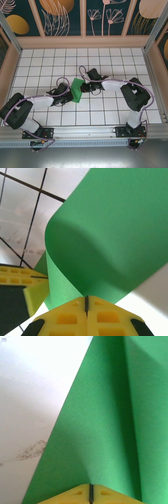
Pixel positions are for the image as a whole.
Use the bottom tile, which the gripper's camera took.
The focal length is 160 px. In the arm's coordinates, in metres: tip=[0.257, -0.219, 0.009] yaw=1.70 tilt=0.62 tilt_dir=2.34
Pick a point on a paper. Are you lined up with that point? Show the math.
Paper: pixel (134, 429)
Spot straight below the gripper: (90, 490)
Offset right in the picture ~ 0.032 m
Offset up in the picture ~ 0.036 m
Picture right, in the arm's axes = (cos(yaw), sin(yaw)) = (cos(1.70), sin(1.70)) = (-0.129, 0.992)
Picture up, in the arm's axes = (-sin(yaw), cos(yaw)) = (-0.992, -0.129)
Move = offset right * picture right + offset up * picture up = 0.032 * (-0.129, 0.992) + 0.036 * (-0.992, -0.129) = (-0.040, 0.027) m
Target = tip + move = (0.257, -0.219) + (-0.040, 0.027) = (0.217, -0.192) m
Distance to move = sqrt((-0.040)**2 + 0.027**2) = 0.048 m
Lined up (within 0.02 m)? 0.048 >= 0.02, so no
